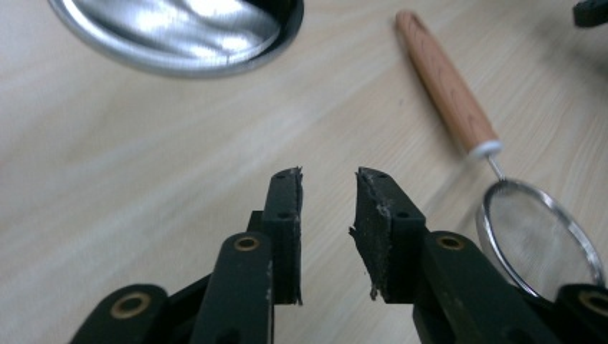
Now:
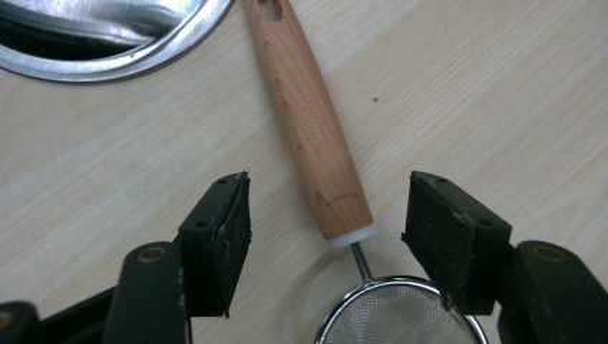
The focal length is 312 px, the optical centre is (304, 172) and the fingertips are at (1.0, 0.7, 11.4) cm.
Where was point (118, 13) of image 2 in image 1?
[227, 23]
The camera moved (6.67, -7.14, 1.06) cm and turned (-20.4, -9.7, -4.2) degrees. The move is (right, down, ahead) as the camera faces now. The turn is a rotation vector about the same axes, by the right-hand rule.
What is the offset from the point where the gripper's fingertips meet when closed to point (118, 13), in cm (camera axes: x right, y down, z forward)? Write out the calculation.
Match in image 1: (227, 23)
Lens distortion: small
With the camera's turn undone = (227, 23) rotated by (20.4, 9.7, 4.2) degrees = (286, -148)
Parallax in x = 286 - 118 = 168 px
Pixels from centre = 286 - 304 = -18 px
Depth = (focal length × move right - pixels from centre × move ahead) / parallax = (312 × 6.67 - (-18) × 1.06) / 168 = (2081.04 - (-19.08)) / 168 = 2100.12 / 168 = 12.5 cm
Right of the camera = (x - centre x) × depth / focal length = (118 - 304) × 12.5 / 312 = -7.5 cm
Down from the camera = (y - centre y) × depth / focal length = (13 - 172) × 12.5 / 312 = -6.4 cm
From the fingertips = (right, down, depth) - fingertips = (-7.5, -6.4, 12.5) - (1.0, 0.7, 11.4) = (-8.5, -7.1, 1.1) cm
Between the fingers? no
